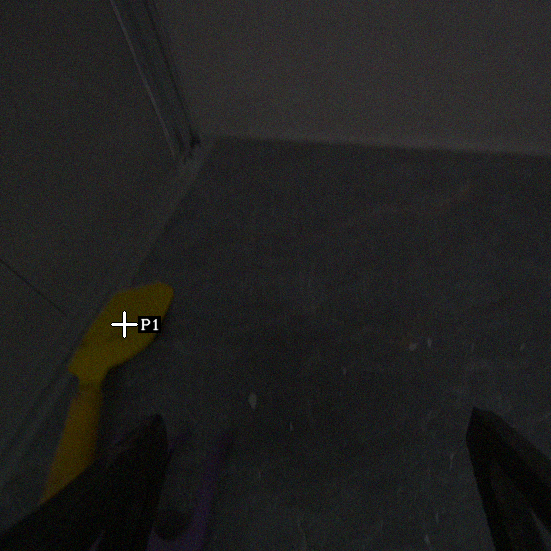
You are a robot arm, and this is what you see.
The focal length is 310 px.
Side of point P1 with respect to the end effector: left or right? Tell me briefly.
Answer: To center on point P1, the arm must translate left.
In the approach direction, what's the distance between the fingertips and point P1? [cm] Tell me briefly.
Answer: For the fingertips to be even with point P1, the arm must advance 13.8 cm.
